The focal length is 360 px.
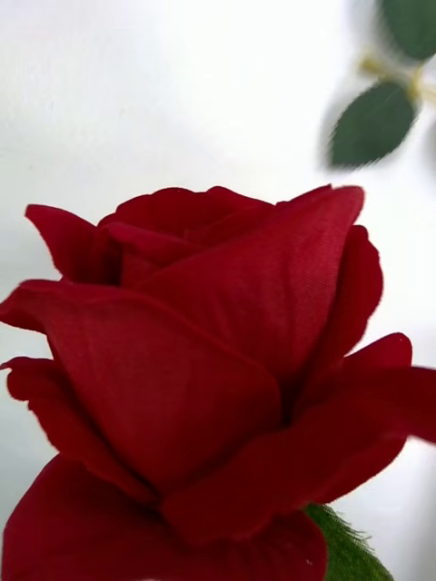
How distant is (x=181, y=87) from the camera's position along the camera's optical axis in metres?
0.147

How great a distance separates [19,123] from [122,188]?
4.6 centimetres

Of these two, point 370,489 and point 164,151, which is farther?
point 370,489

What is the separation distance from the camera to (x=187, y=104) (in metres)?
0.148

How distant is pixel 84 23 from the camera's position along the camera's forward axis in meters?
0.139

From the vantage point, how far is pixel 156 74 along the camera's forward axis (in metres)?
0.145

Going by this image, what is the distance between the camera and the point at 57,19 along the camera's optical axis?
0.138 metres

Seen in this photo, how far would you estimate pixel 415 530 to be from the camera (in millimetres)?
184

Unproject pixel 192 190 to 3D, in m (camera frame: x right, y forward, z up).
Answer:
(-0.009, 0.151, 0.043)

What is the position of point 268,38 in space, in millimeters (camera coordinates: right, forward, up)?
(24, 151, 108)

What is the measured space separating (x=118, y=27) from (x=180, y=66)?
2.8cm

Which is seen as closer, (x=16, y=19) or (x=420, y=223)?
(x=16, y=19)

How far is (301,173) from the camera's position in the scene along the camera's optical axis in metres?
0.158

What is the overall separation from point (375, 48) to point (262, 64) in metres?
0.054

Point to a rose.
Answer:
(209, 381)

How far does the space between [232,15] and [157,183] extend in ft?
0.253

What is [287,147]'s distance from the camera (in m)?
0.156
